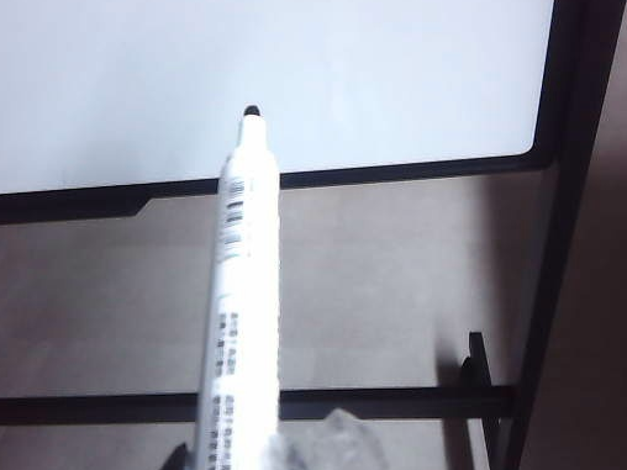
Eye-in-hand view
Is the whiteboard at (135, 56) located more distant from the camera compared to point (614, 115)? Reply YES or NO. NO
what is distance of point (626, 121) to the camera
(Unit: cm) 147.4 cm
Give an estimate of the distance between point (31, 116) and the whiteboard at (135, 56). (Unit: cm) 10.6 cm
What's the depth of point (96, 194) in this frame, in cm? 47.8 cm
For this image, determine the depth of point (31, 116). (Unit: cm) 42.9 cm
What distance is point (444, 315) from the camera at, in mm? 1210 mm
